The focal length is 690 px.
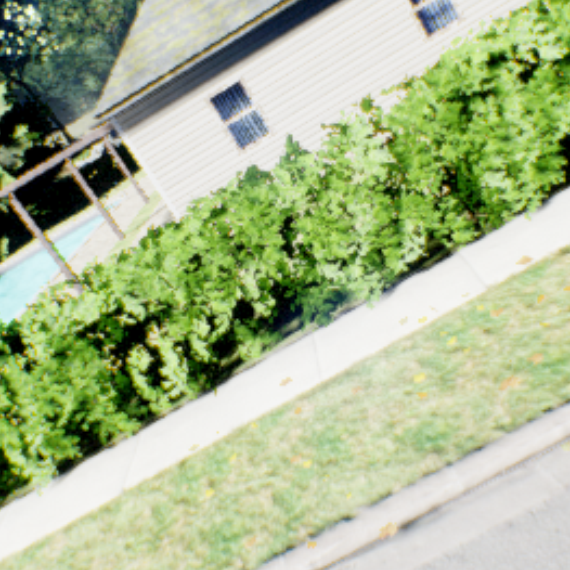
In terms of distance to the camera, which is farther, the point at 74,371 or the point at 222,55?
the point at 222,55

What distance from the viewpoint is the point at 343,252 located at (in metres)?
7.21

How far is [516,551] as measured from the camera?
3.92 meters

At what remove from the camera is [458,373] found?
213 inches

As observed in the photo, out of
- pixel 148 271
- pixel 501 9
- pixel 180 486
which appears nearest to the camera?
pixel 180 486

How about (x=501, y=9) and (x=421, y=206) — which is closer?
(x=421, y=206)

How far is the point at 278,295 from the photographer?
8.30m

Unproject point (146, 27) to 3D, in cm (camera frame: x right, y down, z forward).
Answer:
(-330, -621, 1619)

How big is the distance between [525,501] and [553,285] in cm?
216

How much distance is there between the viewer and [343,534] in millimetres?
4650

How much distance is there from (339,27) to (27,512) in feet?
38.7

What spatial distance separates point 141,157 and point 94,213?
68.5ft

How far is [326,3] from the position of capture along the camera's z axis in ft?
49.2

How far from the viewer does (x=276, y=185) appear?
7.12 metres

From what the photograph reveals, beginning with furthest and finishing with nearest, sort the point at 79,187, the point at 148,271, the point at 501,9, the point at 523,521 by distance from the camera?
1. the point at 79,187
2. the point at 501,9
3. the point at 148,271
4. the point at 523,521

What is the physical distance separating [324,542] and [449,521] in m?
0.85

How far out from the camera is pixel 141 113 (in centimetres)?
1580

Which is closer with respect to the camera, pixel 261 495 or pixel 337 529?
pixel 337 529

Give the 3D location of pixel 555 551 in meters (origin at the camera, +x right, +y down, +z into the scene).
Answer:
(1.44, 1.40, 3.77)

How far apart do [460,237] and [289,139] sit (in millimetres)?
2173

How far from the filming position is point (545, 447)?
4395 millimetres

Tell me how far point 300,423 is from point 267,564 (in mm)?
1491

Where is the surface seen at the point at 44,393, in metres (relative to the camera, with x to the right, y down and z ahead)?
(-2.58, 1.13, 7.68)
